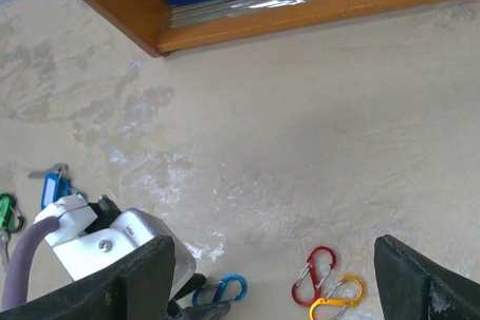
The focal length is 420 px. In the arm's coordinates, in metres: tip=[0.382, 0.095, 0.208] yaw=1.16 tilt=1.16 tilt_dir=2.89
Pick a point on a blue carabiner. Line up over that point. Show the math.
Blue carabiner: at (221, 287)
Where the gripper would land: (357, 275)
Offset right in the image ≈ -0.117 m
Offset up in the image ≈ -0.009 m
Image right, in the arm's axes = (cos(yaw), sin(yaw)) = (cos(1.16), sin(1.16)) = (0.399, 0.917)
Image up, in the arm's axes = (-sin(yaw), cos(yaw)) = (-0.917, 0.399)
Move = offset right · image right + offset up · image up = -0.117 · (0.399, 0.917) + (-0.009) · (-0.917, 0.399) = (-0.038, -0.111) m
New position = tip + move = (0.382, 0.095) + (-0.038, -0.111) = (0.344, -0.016) m
Length of the move = √((-0.038)² + (-0.111)²) = 0.117 m
Already lined up (within 0.02 m)? 0.117 ≥ 0.02, so no
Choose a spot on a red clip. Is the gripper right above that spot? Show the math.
Red clip: at (310, 268)
Where the gripper would land: (357, 275)
Offset right in the image ≈ -0.037 m
Offset up in the image ≈ 0.006 m
Image right, in the arm's axes = (cos(yaw), sin(yaw)) = (cos(1.16), sin(1.16)) = (0.399, 0.917)
Image up, in the arm's axes = (-sin(yaw), cos(yaw)) = (-0.917, 0.399)
Move = offset right · image right + offset up · image up = -0.037 · (0.399, 0.917) + 0.006 · (-0.917, 0.399) = (-0.020, -0.032) m
New position = tip + move = (0.382, 0.095) + (-0.020, -0.032) = (0.362, 0.063) m
Length of the move = √((-0.020)² + (-0.032)²) = 0.038 m
Lined up (within 0.02 m)? 0.038 ≥ 0.02, so no
